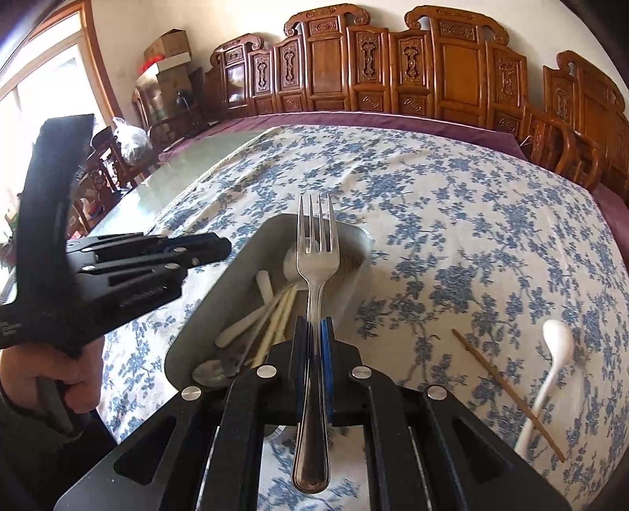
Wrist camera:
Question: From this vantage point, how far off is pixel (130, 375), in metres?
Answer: Around 0.21 m.

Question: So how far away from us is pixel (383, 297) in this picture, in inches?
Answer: Around 9 in.

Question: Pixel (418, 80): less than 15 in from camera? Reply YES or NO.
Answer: NO.

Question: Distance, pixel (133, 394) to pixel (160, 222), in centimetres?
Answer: Around 35 cm.

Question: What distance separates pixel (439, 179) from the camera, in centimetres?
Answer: Around 36 cm.

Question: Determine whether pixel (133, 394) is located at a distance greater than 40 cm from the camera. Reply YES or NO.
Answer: NO.

